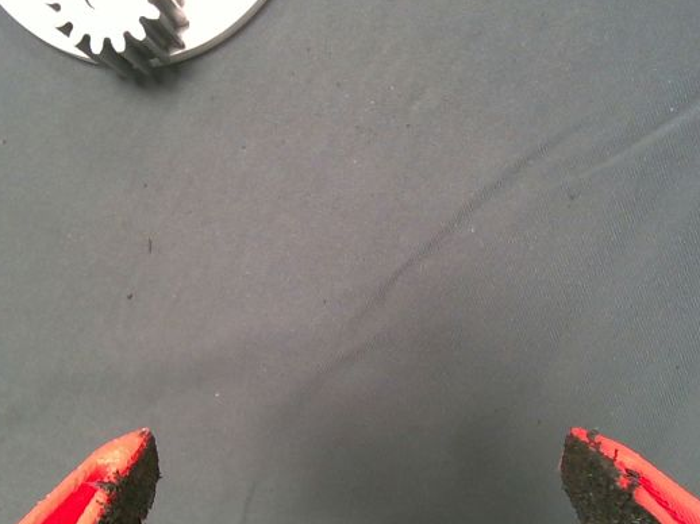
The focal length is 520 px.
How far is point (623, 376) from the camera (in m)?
0.210
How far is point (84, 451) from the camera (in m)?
0.227
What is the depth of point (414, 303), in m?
0.211
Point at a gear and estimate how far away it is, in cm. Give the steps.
Location: (126, 31)
Edges: (68, 35), (180, 35)
Size in pixels = 180 - 68 = 112 px
True size: about 3.9 cm
Distance = focal length * true size / size in pixels = 520 * 3.9 / 112 = 18.1 cm
